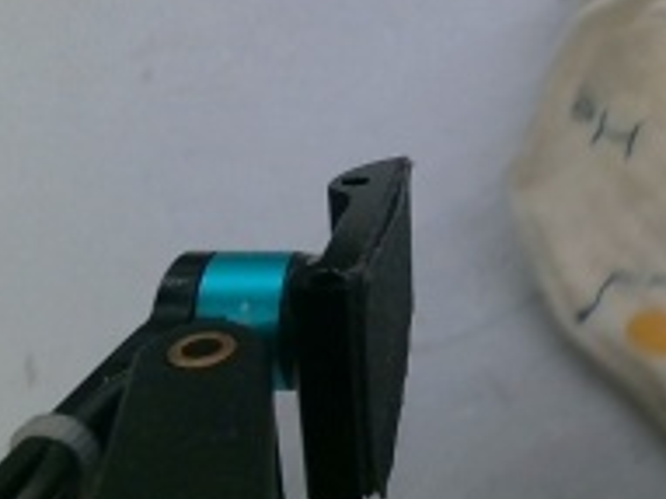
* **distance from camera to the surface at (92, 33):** 19.5 cm
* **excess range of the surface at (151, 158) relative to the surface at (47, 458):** 9.9 cm
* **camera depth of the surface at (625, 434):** 11.9 cm
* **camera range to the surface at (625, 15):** 16.4 cm
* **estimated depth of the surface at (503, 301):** 13.5 cm
